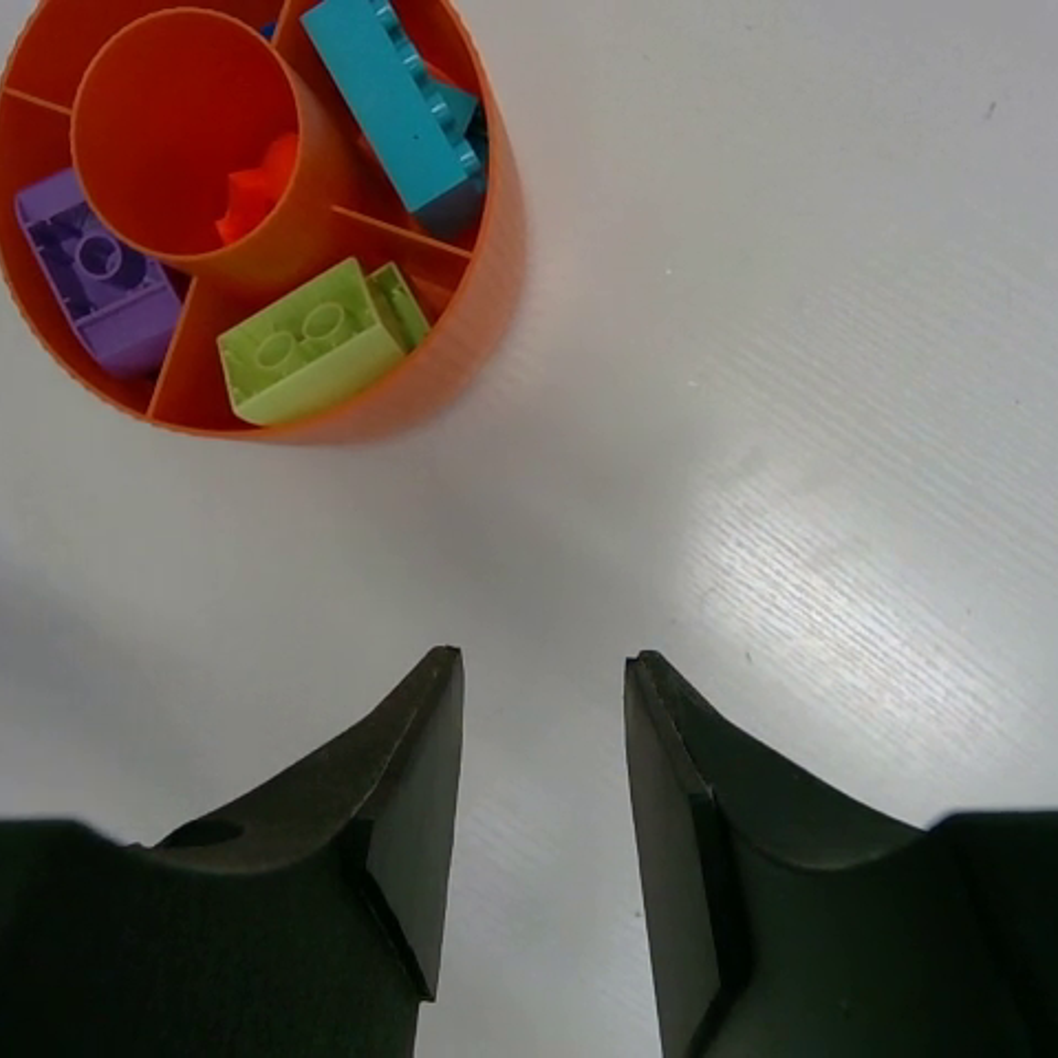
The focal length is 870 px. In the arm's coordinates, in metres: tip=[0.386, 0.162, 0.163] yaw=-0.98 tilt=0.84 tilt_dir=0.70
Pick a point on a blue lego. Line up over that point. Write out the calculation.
Blue lego: at (413, 126)
Where the gripper would land: (605, 586)
Gap right in the picture ~ -0.046 m
Gap up in the picture ~ 0.132 m
Picture right, in the arm's axes = (cos(yaw), sin(yaw)) = (cos(-0.98), sin(-0.98)) = (0.557, -0.830)
Picture up, in the arm's axes = (-sin(yaw), cos(yaw)) = (0.830, 0.557)
Move = gap right * picture right + gap up * picture up = -0.046 * (0.557, -0.830) + 0.132 * (0.830, 0.557) = (0.084, 0.112) m
Target = tip + move = (0.386, 0.162) + (0.084, 0.112) = (0.470, 0.274) m
Length of the move = sqrt(0.084**2 + 0.112**2) = 0.140 m
Lined up already (within 0.02 m)? 0.140 >= 0.02, so no
